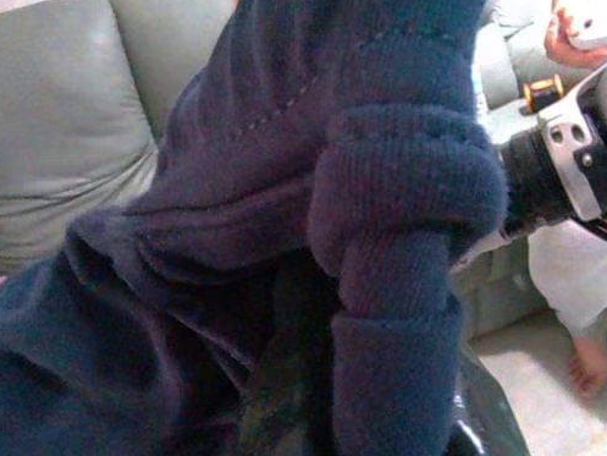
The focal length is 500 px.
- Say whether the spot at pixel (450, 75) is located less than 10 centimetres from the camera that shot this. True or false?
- true
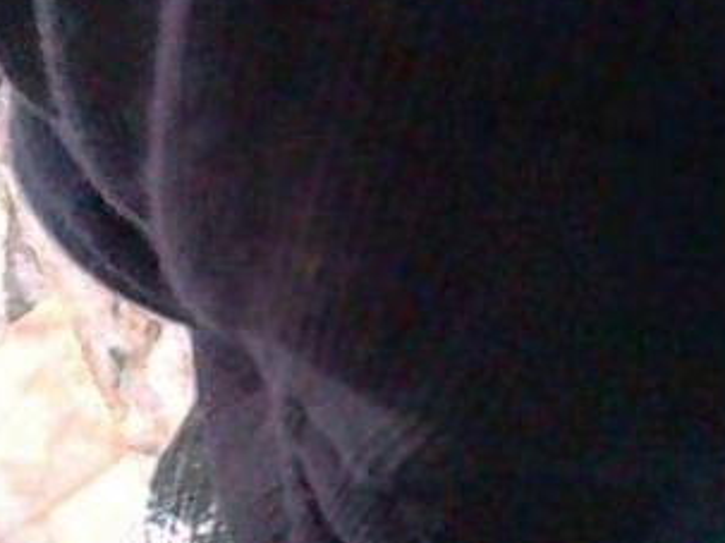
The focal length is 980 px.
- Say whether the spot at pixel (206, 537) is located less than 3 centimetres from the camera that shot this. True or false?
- false
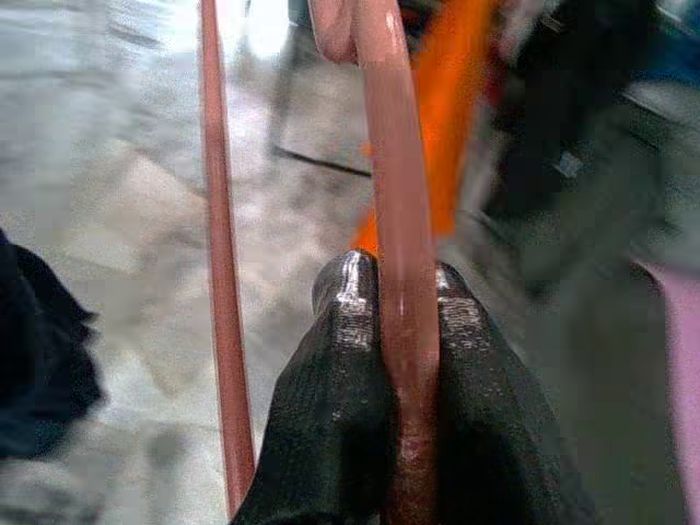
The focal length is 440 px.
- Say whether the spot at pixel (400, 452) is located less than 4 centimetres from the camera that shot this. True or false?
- false
